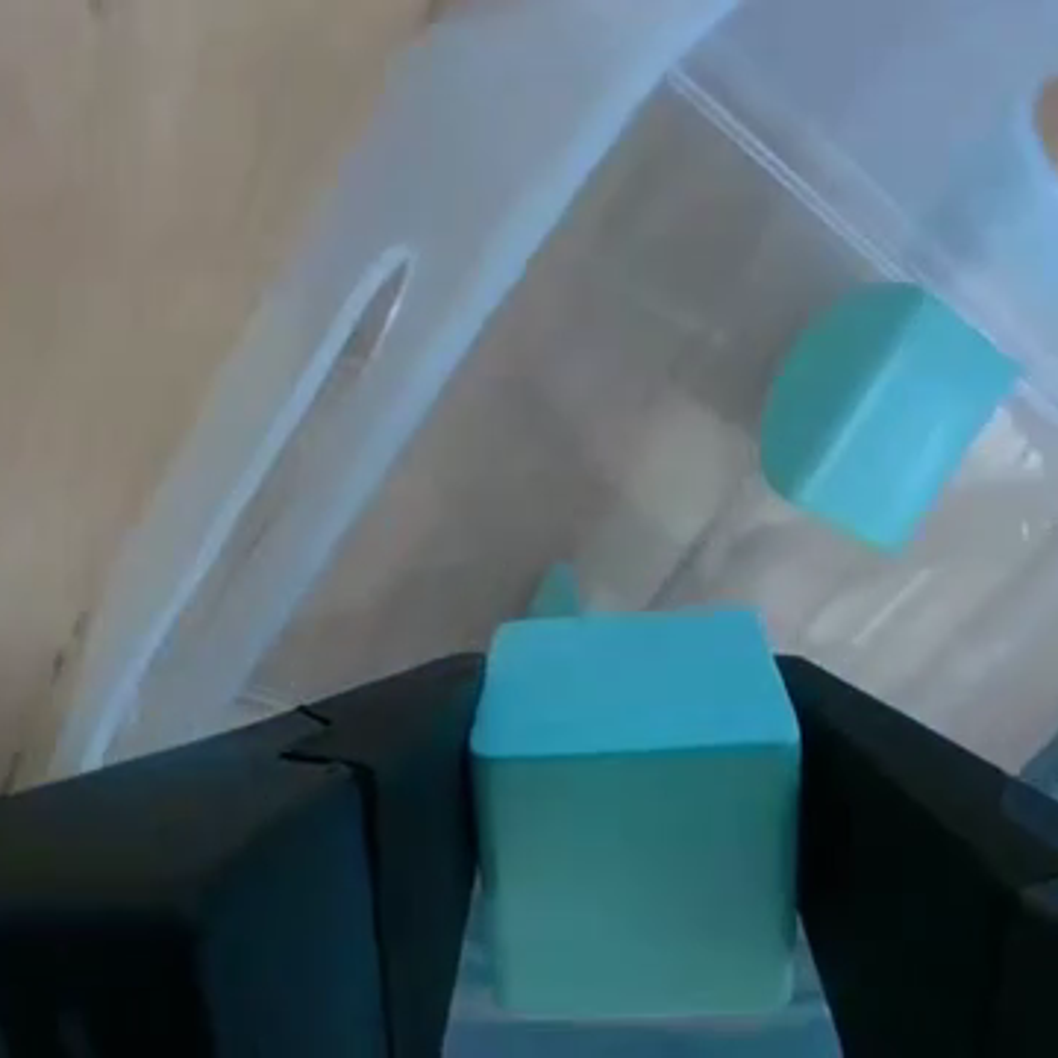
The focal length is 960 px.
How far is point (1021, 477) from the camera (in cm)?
19.1
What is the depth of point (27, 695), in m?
0.148
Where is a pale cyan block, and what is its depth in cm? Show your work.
Position in the image: (633, 721)
Opposite edges: (481, 823), (795, 807)
Size in pixels = √((795 − 481)² + (823 − 807)²) = 314 px
Real size ≈ 2.8 cm
Distance from the camera = focal length × real size ÷ size in pixels = 960 × 2.8 ÷ 314 = 8.6 cm
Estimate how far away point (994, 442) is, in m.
0.183
